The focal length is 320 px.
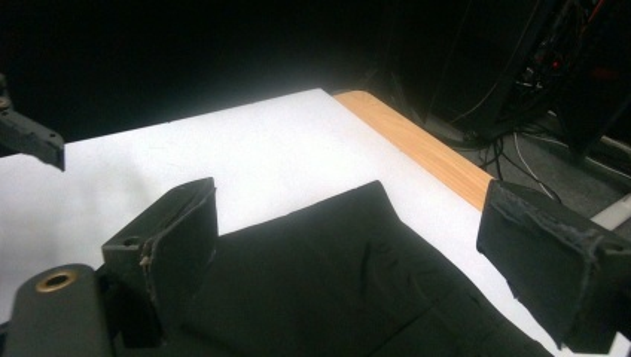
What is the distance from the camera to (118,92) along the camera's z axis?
16.98 inches

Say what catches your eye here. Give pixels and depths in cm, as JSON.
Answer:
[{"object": "shorts", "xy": [357, 290], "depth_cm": 26.8}, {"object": "wooden edge strip", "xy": [417, 145], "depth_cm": 48.1}]

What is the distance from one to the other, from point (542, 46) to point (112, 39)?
5.433 ft

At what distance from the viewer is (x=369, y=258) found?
0.964 feet

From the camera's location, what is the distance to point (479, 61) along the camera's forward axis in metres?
1.226

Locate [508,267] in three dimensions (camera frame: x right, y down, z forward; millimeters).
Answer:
(48, 22, 81)

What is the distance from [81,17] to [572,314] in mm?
491

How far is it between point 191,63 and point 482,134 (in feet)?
4.254

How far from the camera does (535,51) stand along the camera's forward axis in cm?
132.2

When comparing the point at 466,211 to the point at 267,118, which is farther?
the point at 267,118

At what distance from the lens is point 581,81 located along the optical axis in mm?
1461

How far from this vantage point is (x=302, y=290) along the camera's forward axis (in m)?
0.266

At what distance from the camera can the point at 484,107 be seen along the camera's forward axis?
4.329ft

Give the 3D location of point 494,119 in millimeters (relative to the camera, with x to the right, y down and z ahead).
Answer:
(744, -241, 1331)

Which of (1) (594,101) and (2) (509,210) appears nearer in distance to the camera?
(2) (509,210)

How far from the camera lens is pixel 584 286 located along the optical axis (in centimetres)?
6.0

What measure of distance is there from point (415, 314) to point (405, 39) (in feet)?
4.193

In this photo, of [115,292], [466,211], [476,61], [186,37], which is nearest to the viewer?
[115,292]
